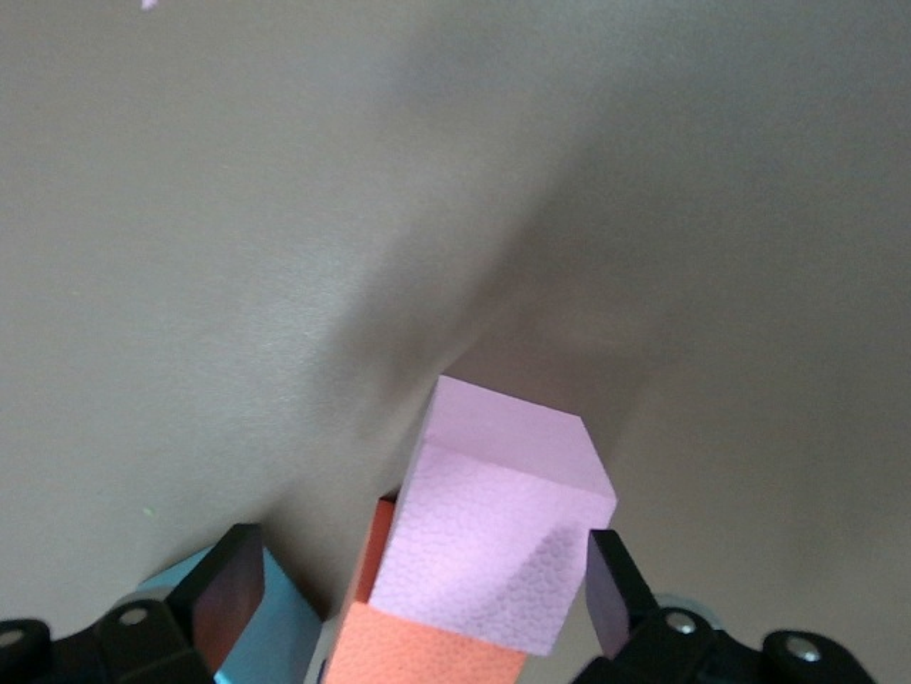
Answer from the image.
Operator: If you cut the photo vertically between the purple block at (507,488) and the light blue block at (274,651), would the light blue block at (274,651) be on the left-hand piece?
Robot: Yes
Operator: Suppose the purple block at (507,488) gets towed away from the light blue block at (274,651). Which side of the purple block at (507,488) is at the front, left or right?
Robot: Right
